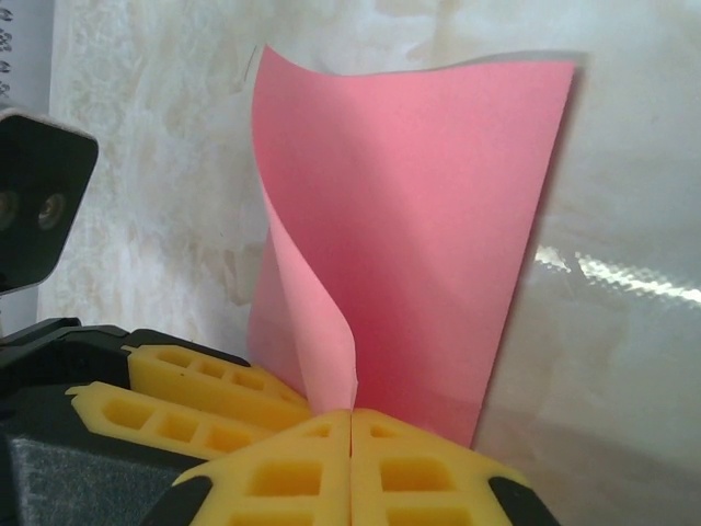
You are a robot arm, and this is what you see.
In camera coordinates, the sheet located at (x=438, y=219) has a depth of 102 millimeters.
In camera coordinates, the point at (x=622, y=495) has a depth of 74 millimeters.
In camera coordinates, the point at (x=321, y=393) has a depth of 112 millimeters.
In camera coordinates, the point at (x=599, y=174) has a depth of 77 millimeters.
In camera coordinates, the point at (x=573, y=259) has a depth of 80 millimeters.
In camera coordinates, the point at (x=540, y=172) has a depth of 85 millimeters.
